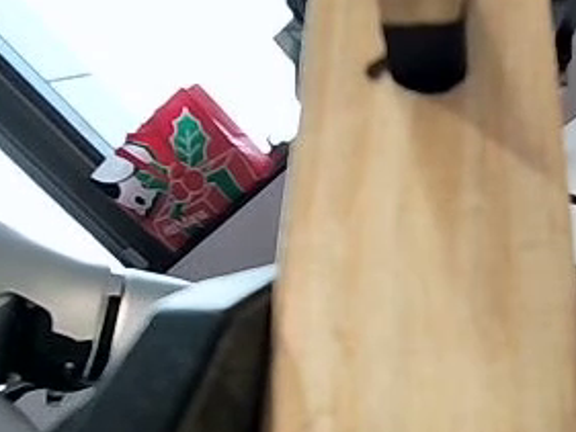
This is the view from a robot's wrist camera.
[request] Work out whether the spot at pixel x=318, y=39 or the spot at pixel x=345, y=258 is the more distant one.
[reply] Of the spot at pixel x=318, y=39 and the spot at pixel x=345, y=258, the more distant from the viewpoint is the spot at pixel x=318, y=39.
[request] Compute the norm of the vector from the spot at pixel x=318, y=39 to the spot at pixel x=386, y=27. [centimeters]
[reply] Measured point to point, the spot at pixel x=318, y=39 and the spot at pixel x=386, y=27 are 1.8 centimetres apart.
[request] Which would the camera see as farther away: the spot at pixel x=349, y=310 or the spot at pixel x=339, y=25?
[reply] From the camera's viewpoint, the farther of the spot at pixel x=349, y=310 and the spot at pixel x=339, y=25 is the spot at pixel x=339, y=25.
[request] Distance of the spot at pixel x=386, y=27 from the lens? [centimeters]
[reply] The spot at pixel x=386, y=27 is at a depth of 9.0 centimetres.
[request] The spot at pixel x=290, y=228 is how far from the camera? [centimeters]
[reply] The camera depth at the spot at pixel x=290, y=228 is 9.1 centimetres.
